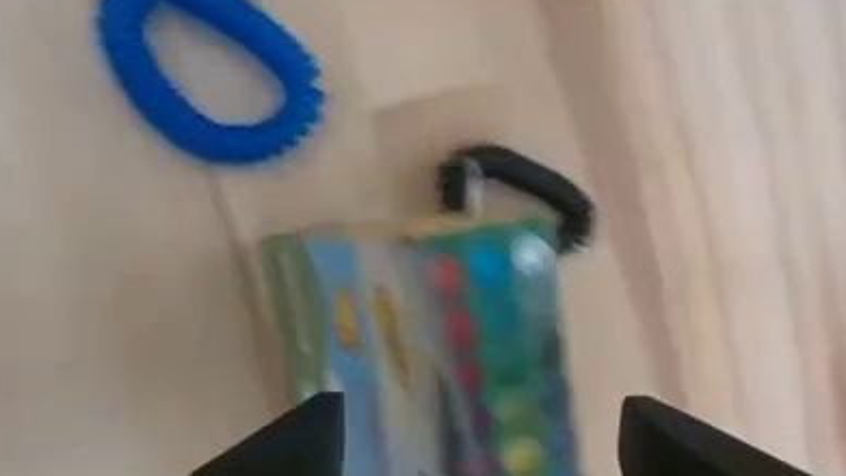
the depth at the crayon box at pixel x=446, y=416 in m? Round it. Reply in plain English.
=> The distance from the camera to the crayon box at pixel x=446, y=416 is 0.11 metres.
